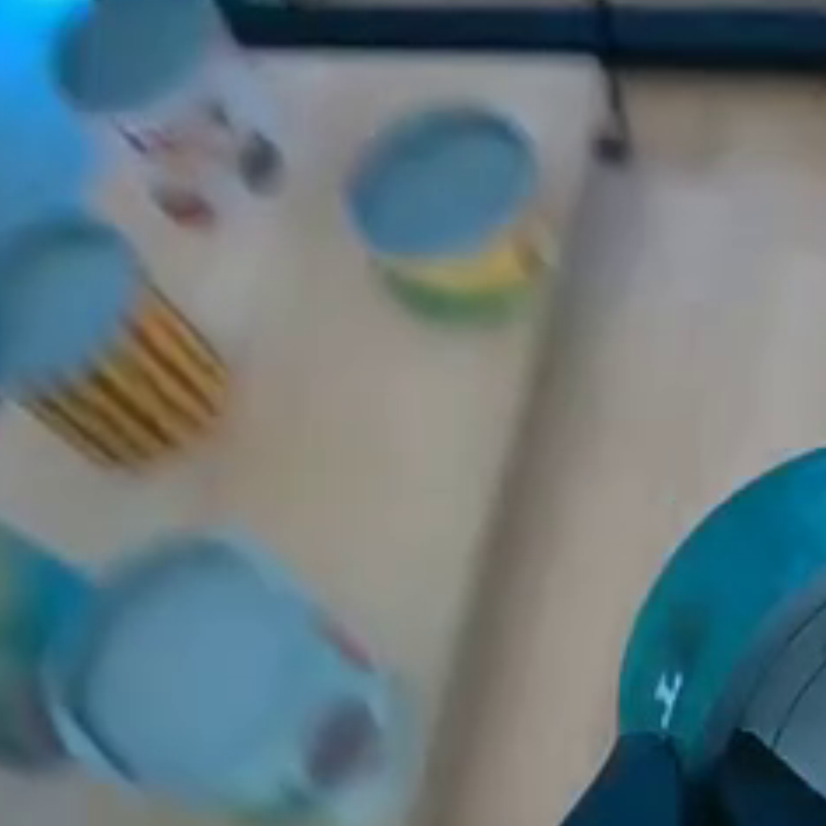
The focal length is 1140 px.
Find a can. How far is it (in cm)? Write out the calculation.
Position in the image: (442, 187)
Endpoints: (428, 110), (468, 319)
Apparent size = √((468 - 428)² + (319 - 110)²) = 213 px
Actual size ≈ 7.1 cm
Depth = focal length · actual size / apparent size = 1140 · 7.1 / 213 = 38.0 cm
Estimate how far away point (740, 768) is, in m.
0.10
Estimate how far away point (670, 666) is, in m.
0.11
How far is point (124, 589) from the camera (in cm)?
28.1
